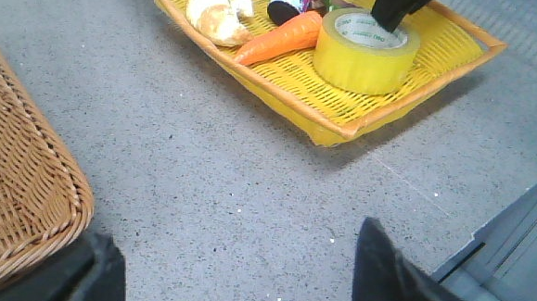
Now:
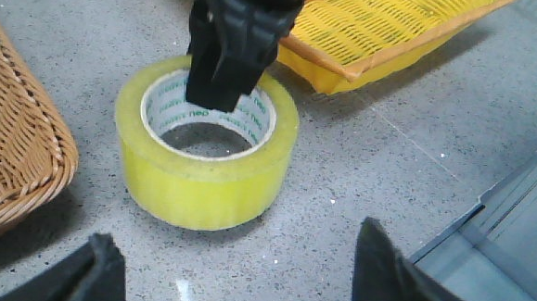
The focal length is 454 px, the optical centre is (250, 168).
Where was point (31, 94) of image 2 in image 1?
[51, 147]
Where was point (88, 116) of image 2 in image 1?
[101, 164]
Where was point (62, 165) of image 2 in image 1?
[80, 211]
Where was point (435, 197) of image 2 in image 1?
[430, 235]
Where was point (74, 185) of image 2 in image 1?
[89, 230]
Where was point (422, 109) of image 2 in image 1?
[415, 151]
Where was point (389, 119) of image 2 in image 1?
[384, 161]
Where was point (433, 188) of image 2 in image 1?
[428, 226]
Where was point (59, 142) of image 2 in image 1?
[77, 190]
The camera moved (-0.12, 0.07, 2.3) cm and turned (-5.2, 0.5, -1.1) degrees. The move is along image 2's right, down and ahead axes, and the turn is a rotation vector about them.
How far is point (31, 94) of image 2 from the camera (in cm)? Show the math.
Match in image 1: (51, 147)
Lens distortion: small
Without the rotation = (51, 147) rotated by (5.2, -0.5, 1.1) degrees = (45, 101)
Shift in x = 45 − 31 = 14 px
Pixels from centre = 45 − 250 = -205 px
Depth = (focal length × move right − pixels from centre × move ahead) ÷ shift = (454 × (-0.12) − (-205) × 2.3) ÷ 14 = (-54.48 − (-471.5)) ÷ 14 = 417.02 ÷ 14 = 29.8 cm
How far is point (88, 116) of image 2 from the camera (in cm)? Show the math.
Match in image 1: (101, 164)
Lens distortion: small
Without the rotation = (101, 164) rotated by (5.2, -0.5, 1.1) degrees = (96, 120)
Shift in x = 96 − 88 = 8 px, too small to triangulate
Depth ≈ 37.9 cm
